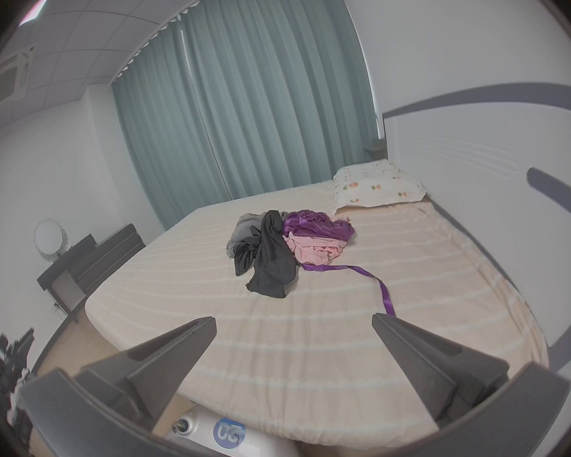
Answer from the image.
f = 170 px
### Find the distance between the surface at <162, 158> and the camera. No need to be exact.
It's about 1.96 meters away.

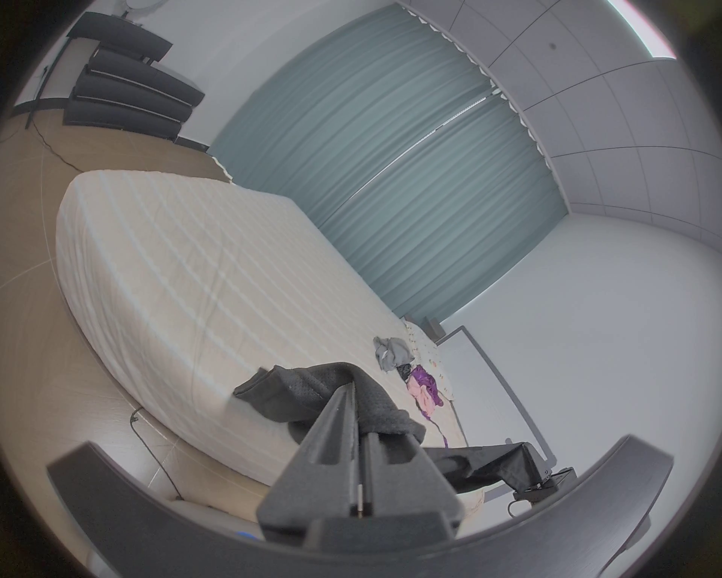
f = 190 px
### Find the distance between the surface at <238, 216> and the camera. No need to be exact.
It's about 0.67 meters away.

